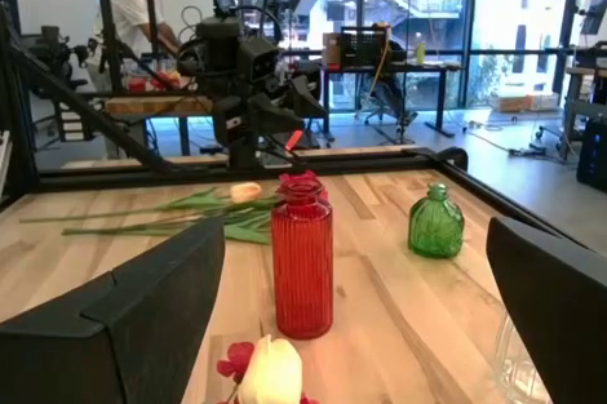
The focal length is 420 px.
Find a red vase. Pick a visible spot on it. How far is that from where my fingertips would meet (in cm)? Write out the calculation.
Where the fingertips would meet: at (369, 237), depth ≈ 10.9 cm
Red vase: at (301, 216), depth ≈ 33.9 cm
Ahead = object depth - fingertip depth = 33.9 - 10.9 = 23.0 cm
Right of the fingertips ≈ -3.2 cm
Down from the fingertips ≈ 2.2 cm
Straight-line distance = sqrt(ahead^2 + right^2 + down^2) = sqrt(23.0^2 + (-3.2)^2 + 2.2^2) = 23.3 cm
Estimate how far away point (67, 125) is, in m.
1.666
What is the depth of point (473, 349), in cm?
35.0
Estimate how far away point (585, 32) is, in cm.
377.3
